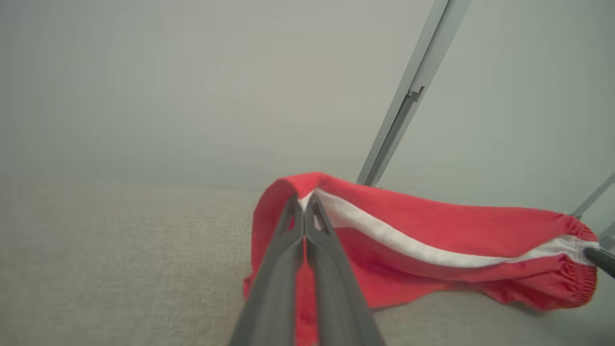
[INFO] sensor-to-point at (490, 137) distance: 64.2 cm
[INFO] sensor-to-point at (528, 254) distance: 18.9 cm
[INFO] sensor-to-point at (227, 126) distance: 47.1 cm
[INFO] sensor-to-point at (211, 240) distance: 20.2 cm
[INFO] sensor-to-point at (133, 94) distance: 39.8 cm
